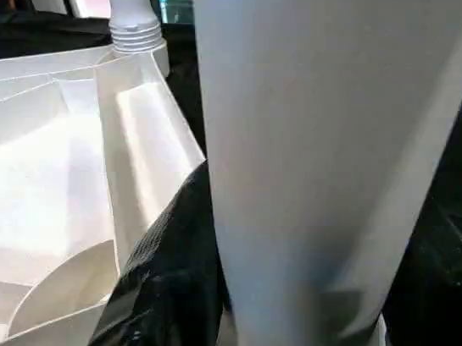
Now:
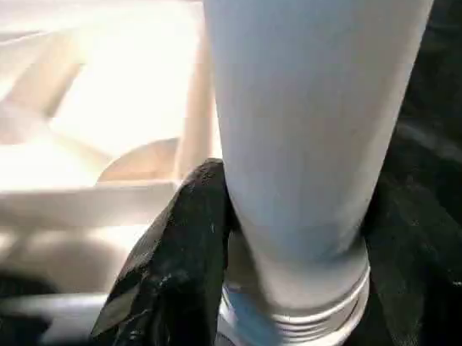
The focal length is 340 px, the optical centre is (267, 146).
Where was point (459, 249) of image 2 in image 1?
on the gripper
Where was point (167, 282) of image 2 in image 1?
on the gripper
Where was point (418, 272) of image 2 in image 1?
on the gripper
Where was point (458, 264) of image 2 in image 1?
on the gripper
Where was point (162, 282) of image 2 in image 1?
on the gripper
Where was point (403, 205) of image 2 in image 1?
on the gripper
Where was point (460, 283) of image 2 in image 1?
on the gripper
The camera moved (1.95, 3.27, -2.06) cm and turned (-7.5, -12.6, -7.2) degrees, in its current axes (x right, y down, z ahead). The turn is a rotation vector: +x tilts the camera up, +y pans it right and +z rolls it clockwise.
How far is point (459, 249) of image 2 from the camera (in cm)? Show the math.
Same point in image 1: it moves with the camera, so can't triangulate
Depth by eye ≈ 5.9 cm
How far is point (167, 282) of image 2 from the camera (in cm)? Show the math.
Same point in image 1: it moves with the camera, so can't triangulate
Depth by eye ≈ 5.4 cm
